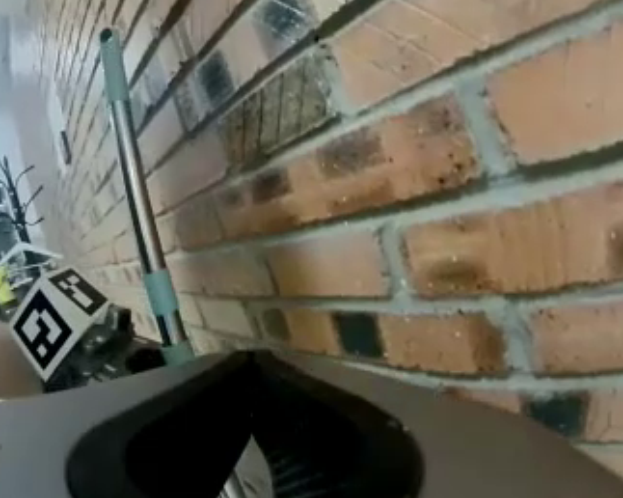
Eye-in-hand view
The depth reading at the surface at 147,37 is 26 cm.
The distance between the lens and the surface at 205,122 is 25 cm.
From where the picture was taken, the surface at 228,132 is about 24 cm away.
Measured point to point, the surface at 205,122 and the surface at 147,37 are 16 cm apart.
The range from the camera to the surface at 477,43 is 12 cm.
